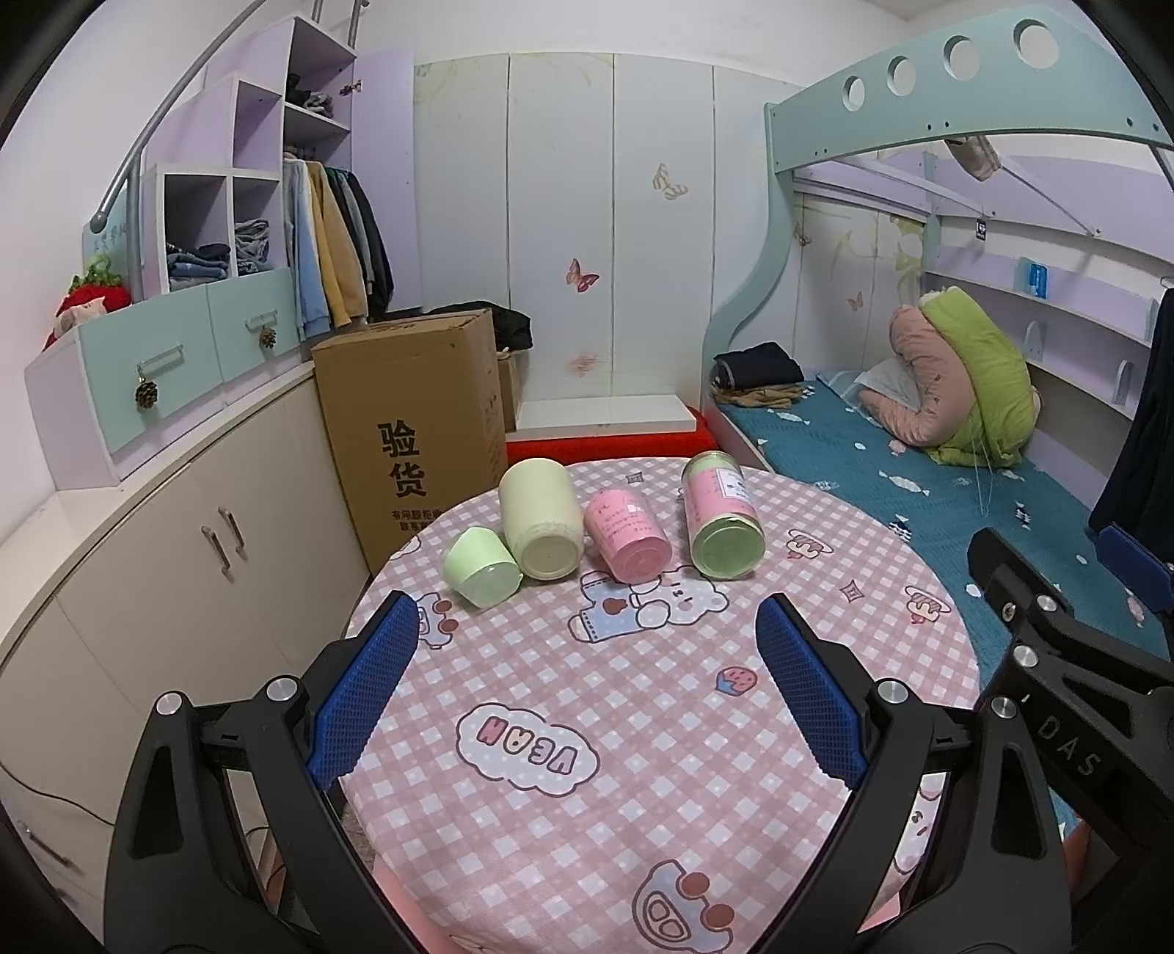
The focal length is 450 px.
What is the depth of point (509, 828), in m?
0.199
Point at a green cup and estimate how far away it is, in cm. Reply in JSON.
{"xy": [483, 571], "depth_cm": 35.2}
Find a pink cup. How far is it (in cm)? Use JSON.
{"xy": [625, 531], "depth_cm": 37.9}
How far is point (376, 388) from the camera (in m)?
1.027
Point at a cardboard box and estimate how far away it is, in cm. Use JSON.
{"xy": [507, 369], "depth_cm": 142.0}
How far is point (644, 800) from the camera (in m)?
0.215
